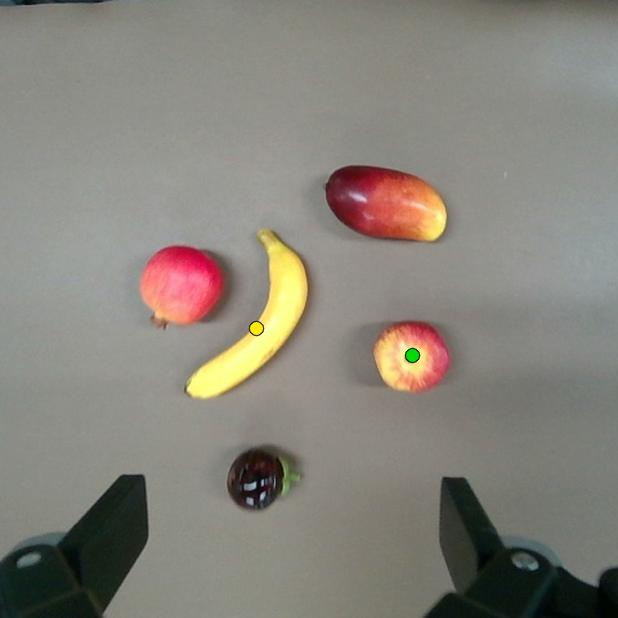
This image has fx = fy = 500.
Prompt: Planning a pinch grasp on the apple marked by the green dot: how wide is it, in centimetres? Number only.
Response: 7.2

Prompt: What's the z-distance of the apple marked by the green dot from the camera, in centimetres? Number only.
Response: 47.1

